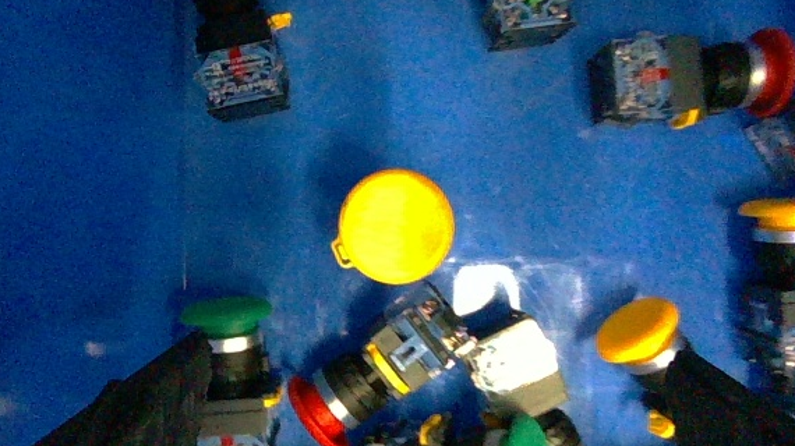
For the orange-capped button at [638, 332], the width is 3.6cm.
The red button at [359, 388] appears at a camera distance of 22.1cm.
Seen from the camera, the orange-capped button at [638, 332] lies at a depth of 22.9cm.
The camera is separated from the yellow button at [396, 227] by 18.1cm.
